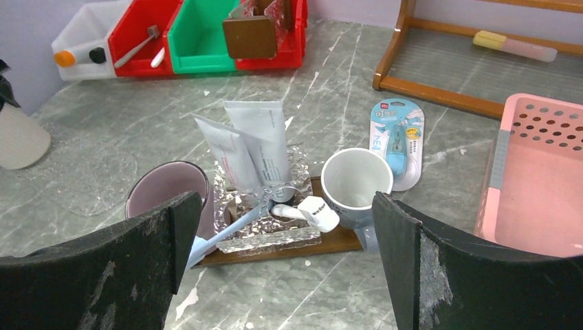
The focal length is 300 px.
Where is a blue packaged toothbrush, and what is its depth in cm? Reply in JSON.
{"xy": [397, 118], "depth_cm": 46.1}
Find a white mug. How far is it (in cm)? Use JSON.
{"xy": [357, 173], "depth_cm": 32.5}
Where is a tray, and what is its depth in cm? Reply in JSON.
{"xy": [531, 206], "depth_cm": 36.3}
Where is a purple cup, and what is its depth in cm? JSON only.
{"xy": [177, 178], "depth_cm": 34.3}
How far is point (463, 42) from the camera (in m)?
0.52
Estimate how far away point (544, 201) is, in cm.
36.4
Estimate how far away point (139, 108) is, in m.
0.55
